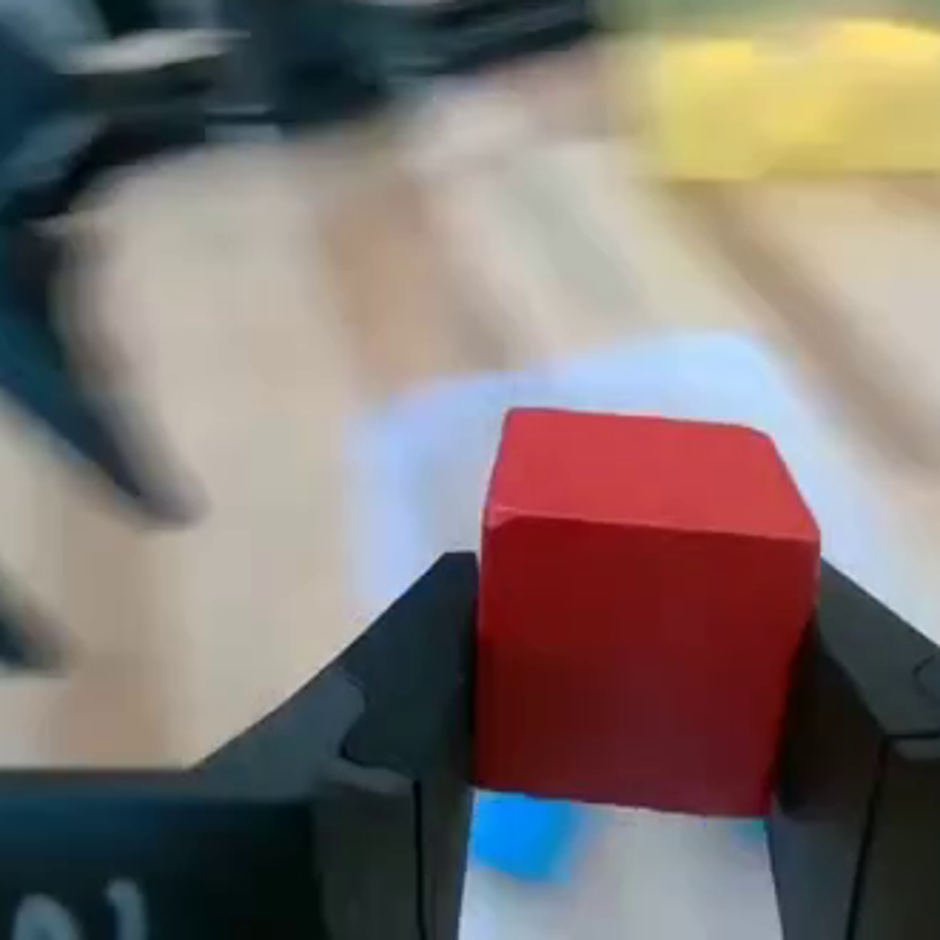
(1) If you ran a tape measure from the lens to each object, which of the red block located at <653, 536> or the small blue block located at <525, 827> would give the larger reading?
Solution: the small blue block
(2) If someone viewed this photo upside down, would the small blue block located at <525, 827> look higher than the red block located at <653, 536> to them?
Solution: yes
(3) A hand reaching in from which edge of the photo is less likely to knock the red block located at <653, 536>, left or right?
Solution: left
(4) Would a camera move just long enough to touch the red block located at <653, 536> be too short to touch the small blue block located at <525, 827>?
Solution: yes
